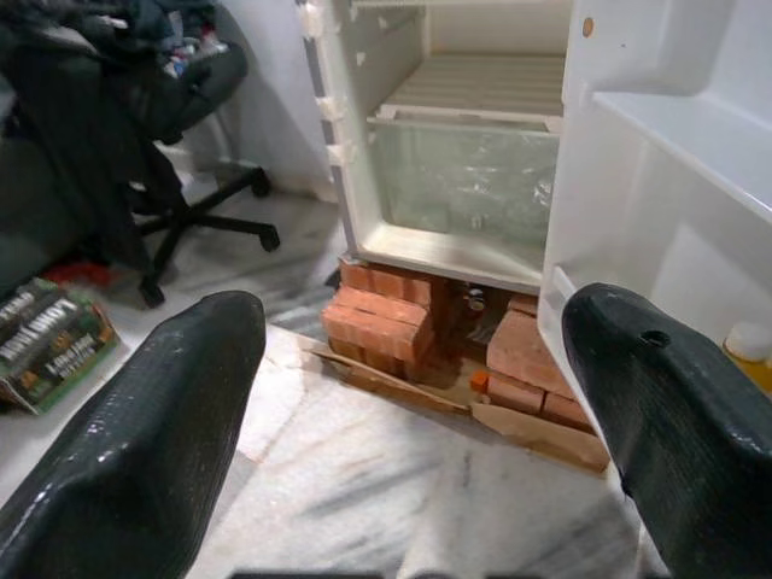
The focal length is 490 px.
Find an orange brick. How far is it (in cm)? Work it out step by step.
Pixel: (515, 395)
Edges: (488, 387), (543, 402)
Size in the image = √((543 − 488)² + (402 − 387)²) = 57 px
True size ≈ 9.3 cm
Distance = focal length × true size / size in the image = 490 × 9.3 / 57 = 79.9 cm
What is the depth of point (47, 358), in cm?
104.7
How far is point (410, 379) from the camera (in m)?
0.99
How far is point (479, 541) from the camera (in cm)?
77.5
